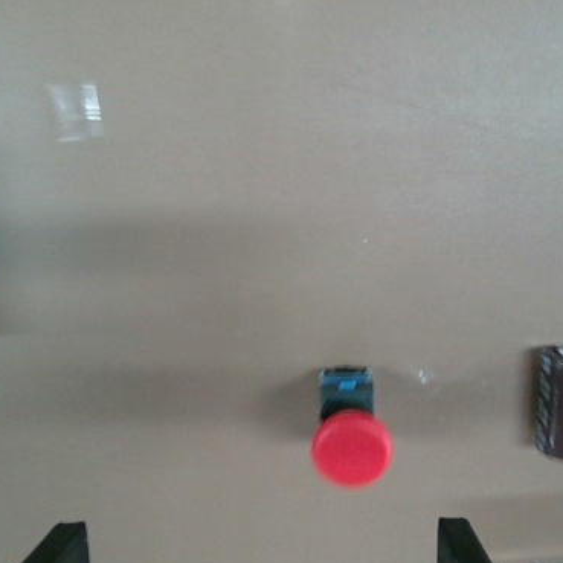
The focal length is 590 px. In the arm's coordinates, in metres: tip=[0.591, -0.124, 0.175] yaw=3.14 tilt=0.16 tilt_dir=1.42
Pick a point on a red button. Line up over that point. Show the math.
Red button: pixel (351, 444)
Where the gripper would land: (293, 338)
Gap right in the image: about 0.029 m
Gap up in the image: about -0.030 m
Image right, in the arm's axes = (cos(yaw), sin(yaw)) = (cos(3.14), sin(3.14)) = (-1.000, 0.002)
Image up, in the arm's axes = (-sin(yaw), cos(yaw)) = (-0.002, -1.000)
Move = gap right * image right + gap up * image up = 0.029 * (-1.000, 0.002) + (-0.030) * (-0.002, -1.000) = (-0.029, 0.030) m
New position = tip + move = (0.591, -0.124) + (-0.029, 0.030) = (0.562, -0.094) m
Distance to move = sqrt((-0.029)^2 + 0.030^2) = 0.042 m
Lined up to begin with (within 0.02 m)? 0.042 >= 0.02, so no
